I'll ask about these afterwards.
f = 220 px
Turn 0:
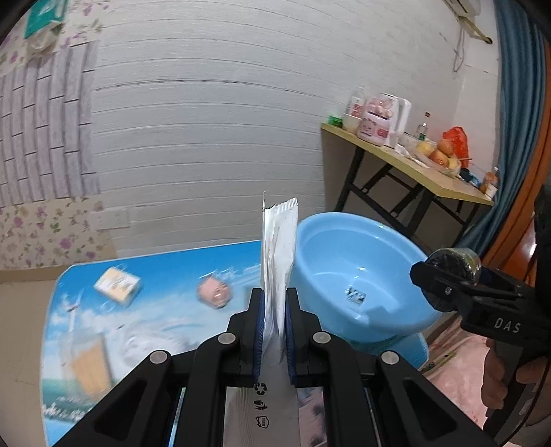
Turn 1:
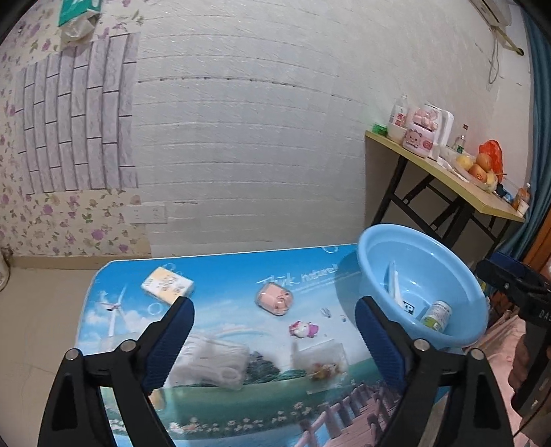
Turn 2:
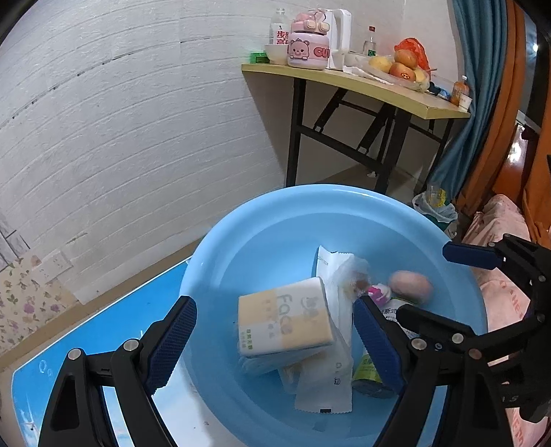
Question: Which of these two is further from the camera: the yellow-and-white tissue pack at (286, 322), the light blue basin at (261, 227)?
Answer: The light blue basin.

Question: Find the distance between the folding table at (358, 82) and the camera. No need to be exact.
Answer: Depth: 14 inches.

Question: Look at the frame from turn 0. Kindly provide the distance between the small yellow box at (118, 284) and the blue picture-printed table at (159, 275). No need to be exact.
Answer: About 3 inches apart.

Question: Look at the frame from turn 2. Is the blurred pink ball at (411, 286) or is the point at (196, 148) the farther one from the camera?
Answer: The farther one is the point at (196, 148).

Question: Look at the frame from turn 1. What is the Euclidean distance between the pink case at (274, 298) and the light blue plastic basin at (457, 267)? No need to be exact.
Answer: I'd say 14 inches.

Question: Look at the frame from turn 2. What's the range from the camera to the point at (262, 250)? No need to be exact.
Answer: Looks like 9 inches.

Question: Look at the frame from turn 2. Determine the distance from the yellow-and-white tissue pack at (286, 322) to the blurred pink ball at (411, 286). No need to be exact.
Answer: It's about 5 inches.

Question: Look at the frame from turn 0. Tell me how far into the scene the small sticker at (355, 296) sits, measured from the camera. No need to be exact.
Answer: 14 inches or so.

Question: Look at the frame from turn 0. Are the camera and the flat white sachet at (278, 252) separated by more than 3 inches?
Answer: Yes.

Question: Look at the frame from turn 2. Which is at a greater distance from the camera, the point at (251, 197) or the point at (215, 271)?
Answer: The point at (251, 197) sits farther back.

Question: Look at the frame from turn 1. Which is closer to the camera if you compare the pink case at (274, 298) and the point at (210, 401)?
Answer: Should be the point at (210, 401).

